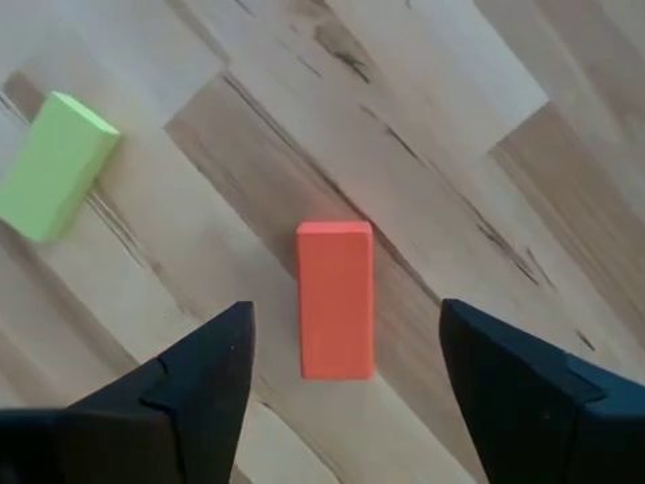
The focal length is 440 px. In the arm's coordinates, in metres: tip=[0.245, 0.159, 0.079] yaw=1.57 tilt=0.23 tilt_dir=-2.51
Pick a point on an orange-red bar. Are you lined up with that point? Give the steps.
Orange-red bar: at (336, 299)
Going straight down, the gripper lands at: (360, 265)
Error right in the image ≈ -0.009 m
Error up in the image ≈ -0.014 m
Image right, in the arm's axes = (cos(yaw), sin(yaw)) = (cos(1.57), sin(1.57)) = (0.001, 1.000)
Image up, in the arm's axes = (-sin(yaw), cos(yaw)) = (-1.000, 0.001)
Move = error right × image right + error up × image up = -0.009 × (0.001, 1.000) + (-0.014) × (-1.000, 0.001) = (0.014, -0.009) m
New position = tip + move = (0.245, 0.159) + (0.014, -0.009) = (0.259, 0.150) m
Length of the move = √(0.014² + (-0.009)²) = 0.017 m
Lined up (within 0.02 m)? 0.017 < 0.02, so yes
